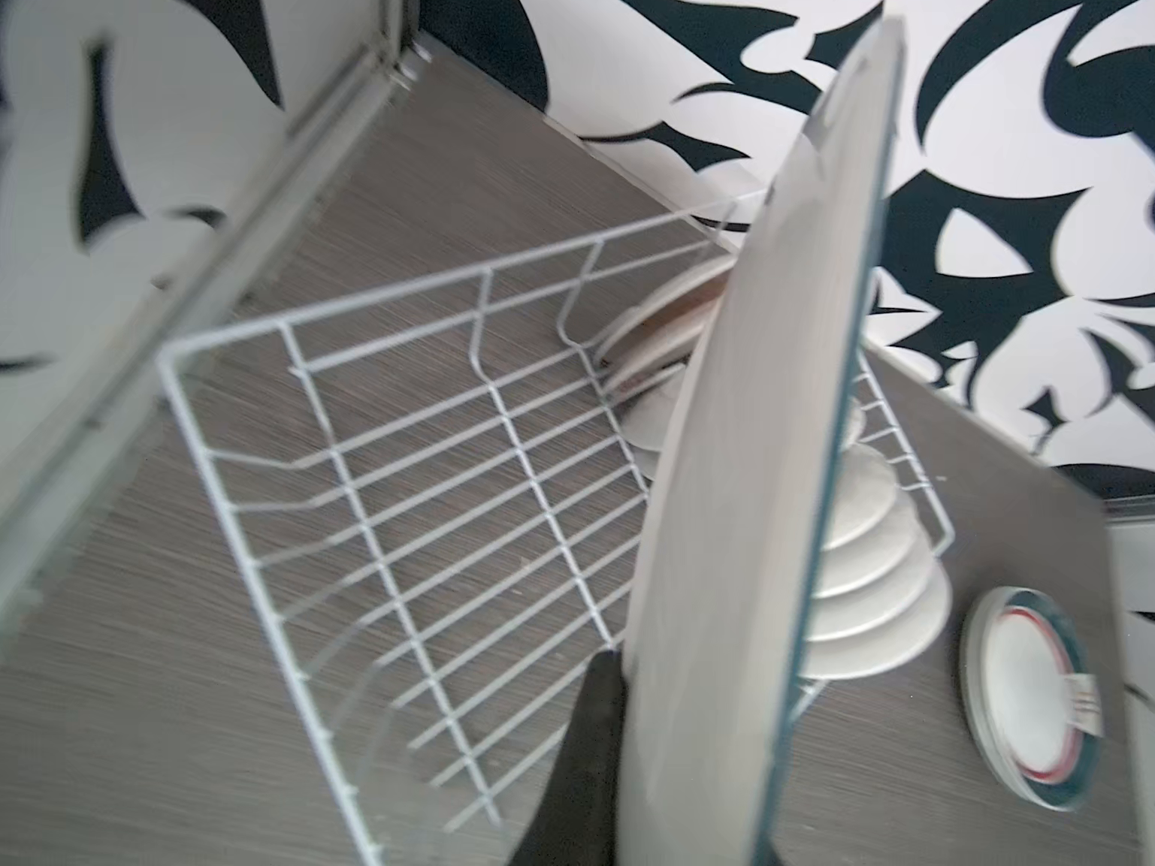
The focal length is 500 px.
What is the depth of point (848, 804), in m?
0.445
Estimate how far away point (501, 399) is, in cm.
40.8
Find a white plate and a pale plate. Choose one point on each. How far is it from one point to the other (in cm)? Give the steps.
White plate: at (877, 651), depth ≈ 31.3 cm
Pale plate: at (847, 614), depth ≈ 31.7 cm
Difference in the image plane ≈ 2.6 cm
Depth difference = 31.7 − 31.3 = 0.4 cm
Total distance = √(difference in the image plane² + depth difference²) = √(2.6² + 0.4²) = 2.6 cm
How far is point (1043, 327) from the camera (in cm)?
59.0
